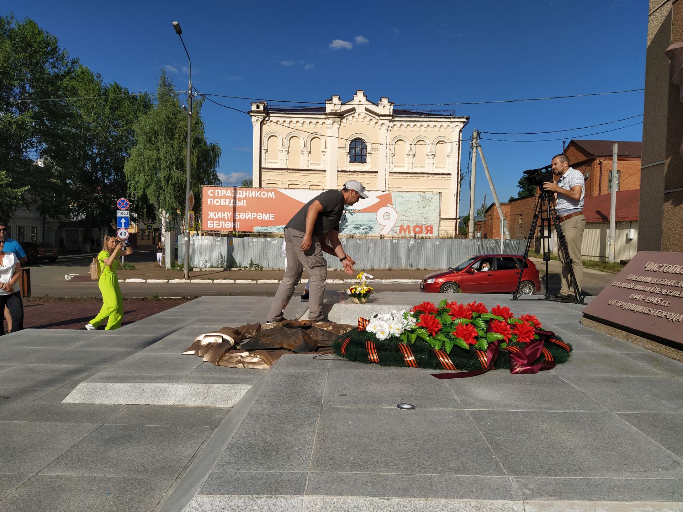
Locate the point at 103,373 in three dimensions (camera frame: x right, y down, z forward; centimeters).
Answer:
(-212, 105, 397)

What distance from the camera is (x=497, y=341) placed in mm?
3787

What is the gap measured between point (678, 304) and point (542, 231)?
3.50 meters

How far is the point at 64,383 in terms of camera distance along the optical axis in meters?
4.19

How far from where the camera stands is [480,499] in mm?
1867

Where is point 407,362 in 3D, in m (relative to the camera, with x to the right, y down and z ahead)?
(0.56, 0.90, 3.75)

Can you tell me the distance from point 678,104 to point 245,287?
1502 centimetres

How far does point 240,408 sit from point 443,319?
1.98 meters

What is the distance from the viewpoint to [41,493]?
244cm

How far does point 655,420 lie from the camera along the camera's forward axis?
2.72 m

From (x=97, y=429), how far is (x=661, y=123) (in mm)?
8001

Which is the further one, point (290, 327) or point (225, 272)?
point (225, 272)

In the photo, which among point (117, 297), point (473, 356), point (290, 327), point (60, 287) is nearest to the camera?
point (473, 356)

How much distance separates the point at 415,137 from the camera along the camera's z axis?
35.5 m

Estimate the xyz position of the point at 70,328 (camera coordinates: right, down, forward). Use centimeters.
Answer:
(-502, 133, 825)

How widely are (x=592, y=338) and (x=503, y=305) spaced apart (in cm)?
171

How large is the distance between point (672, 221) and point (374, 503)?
6217mm

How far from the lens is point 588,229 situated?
31812 millimetres

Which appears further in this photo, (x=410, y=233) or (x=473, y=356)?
(x=410, y=233)

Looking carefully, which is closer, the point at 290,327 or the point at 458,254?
the point at 290,327

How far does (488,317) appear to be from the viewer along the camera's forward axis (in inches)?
163

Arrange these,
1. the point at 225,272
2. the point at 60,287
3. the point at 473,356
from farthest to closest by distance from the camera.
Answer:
the point at 225,272, the point at 60,287, the point at 473,356

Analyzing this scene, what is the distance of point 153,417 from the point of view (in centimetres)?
351
